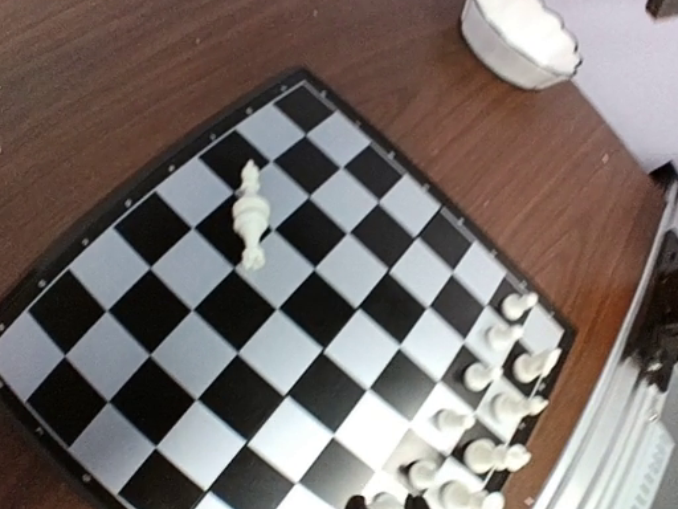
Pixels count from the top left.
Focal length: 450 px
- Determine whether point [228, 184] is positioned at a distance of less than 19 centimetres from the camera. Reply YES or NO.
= NO
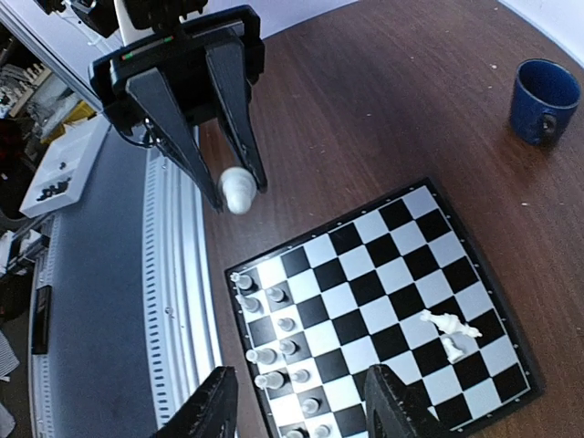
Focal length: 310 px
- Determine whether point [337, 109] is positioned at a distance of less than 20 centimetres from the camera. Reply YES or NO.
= NO
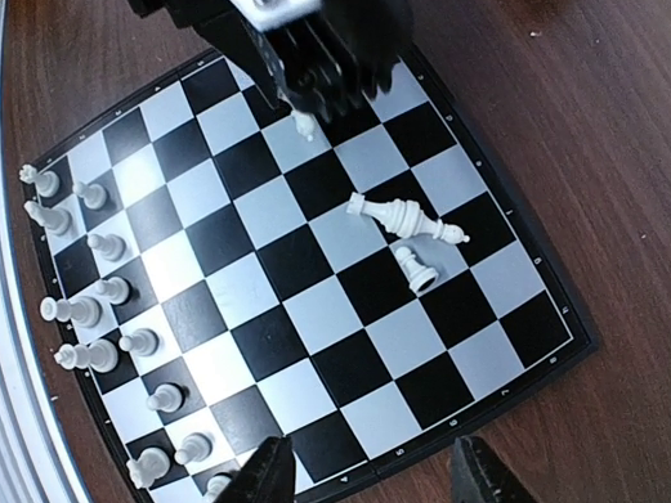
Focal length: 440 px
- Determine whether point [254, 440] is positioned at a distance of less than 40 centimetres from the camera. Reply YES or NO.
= YES
